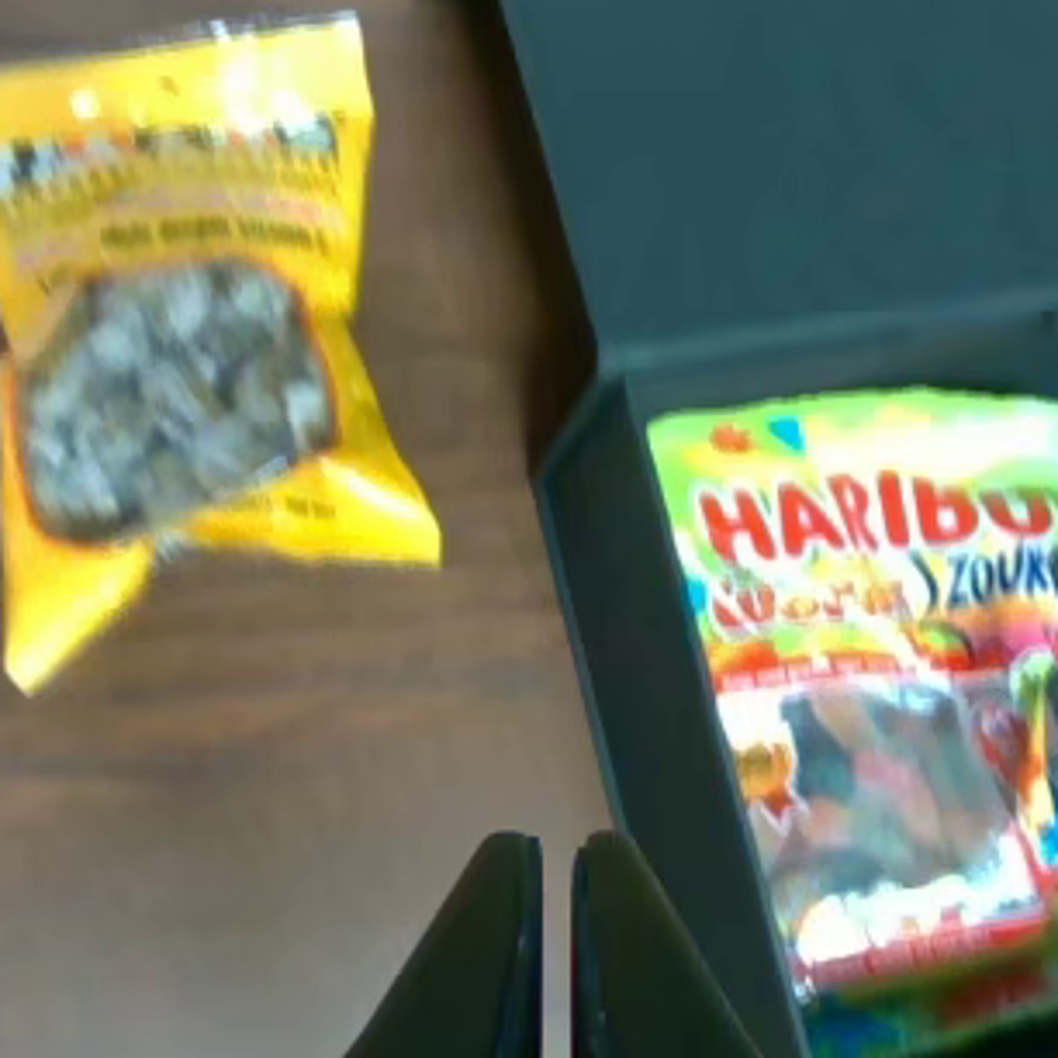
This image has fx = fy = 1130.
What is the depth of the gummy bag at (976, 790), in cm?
29.2
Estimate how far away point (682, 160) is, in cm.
26.7
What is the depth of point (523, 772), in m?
0.300
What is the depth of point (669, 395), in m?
0.269
